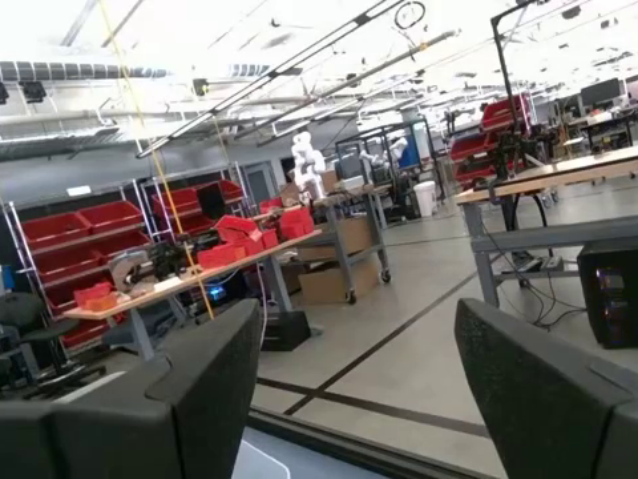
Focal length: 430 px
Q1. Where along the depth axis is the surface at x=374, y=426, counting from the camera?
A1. roughly 186.2 cm

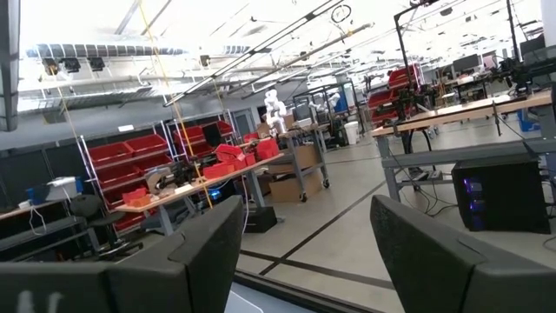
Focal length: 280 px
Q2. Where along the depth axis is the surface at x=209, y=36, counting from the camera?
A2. roughly 443.9 cm

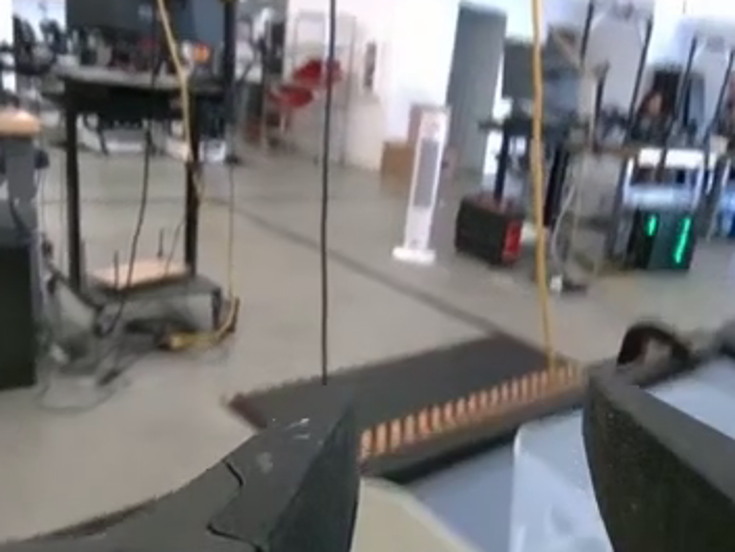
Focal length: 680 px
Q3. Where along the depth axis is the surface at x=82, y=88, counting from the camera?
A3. roughly 254.8 cm

